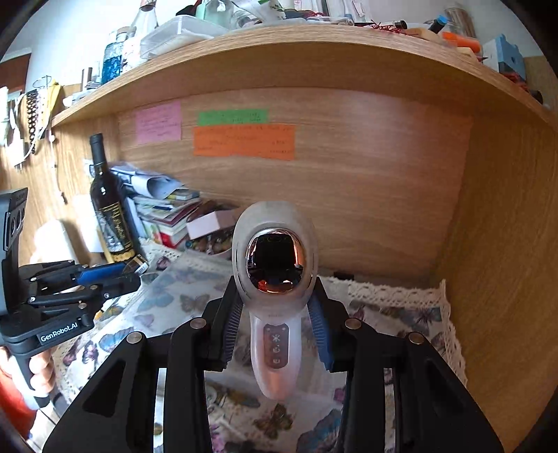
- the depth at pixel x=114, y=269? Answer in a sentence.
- Seen from the camera, pixel x=114, y=269 lies at a depth of 16.3 centimeters.
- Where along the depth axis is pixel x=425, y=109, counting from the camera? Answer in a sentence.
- From the viewpoint of this photo, pixel x=425, y=109 is 23.6 centimeters away.
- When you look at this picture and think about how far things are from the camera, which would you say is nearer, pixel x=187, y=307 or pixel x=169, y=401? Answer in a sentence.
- In this photo, of pixel x=187, y=307 and pixel x=169, y=401, the one closer to the camera is pixel x=169, y=401.
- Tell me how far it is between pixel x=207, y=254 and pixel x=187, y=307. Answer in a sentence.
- A straight line from pixel x=207, y=254 to pixel x=187, y=307 would be 10.4 centimeters long.
